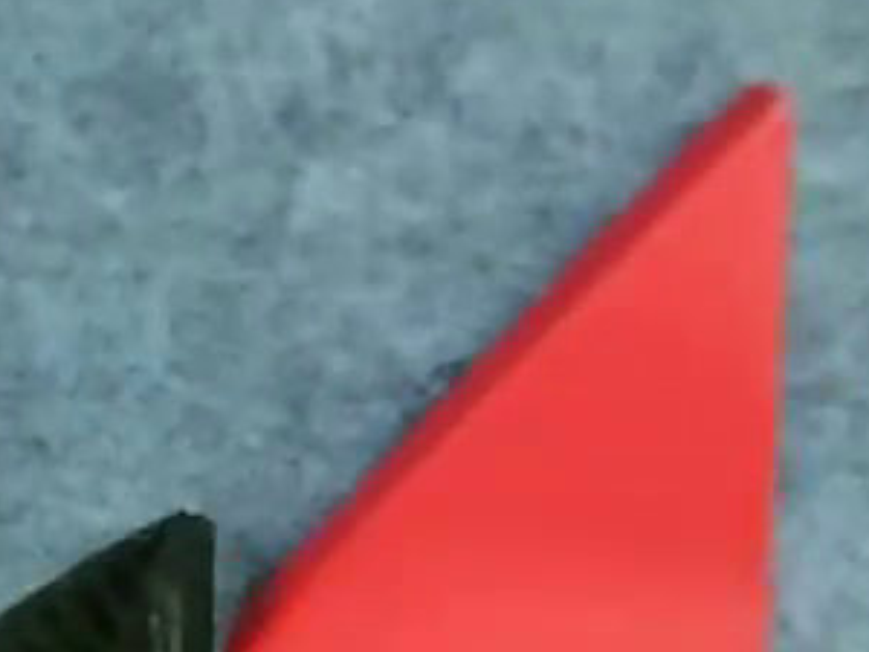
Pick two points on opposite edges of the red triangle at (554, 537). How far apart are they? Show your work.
Real span ≈ 4.0 cm
Endpoints: (316, 528), (770, 546)
Span in the image = √((770 − 316)² + (546 − 528)²) = 454 px
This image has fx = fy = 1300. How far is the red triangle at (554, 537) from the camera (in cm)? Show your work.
Distance from the camera = focal length × real span / span in the image = 1300 × 4.0 / 454 = 11.5 cm
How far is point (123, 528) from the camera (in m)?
0.125
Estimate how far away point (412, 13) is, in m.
0.108
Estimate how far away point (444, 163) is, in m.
0.112
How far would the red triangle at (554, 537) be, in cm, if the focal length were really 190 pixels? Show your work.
Distance from the camera = focal length × real span / span in the image = 190 × 4.0 / 454 = 1.7 cm
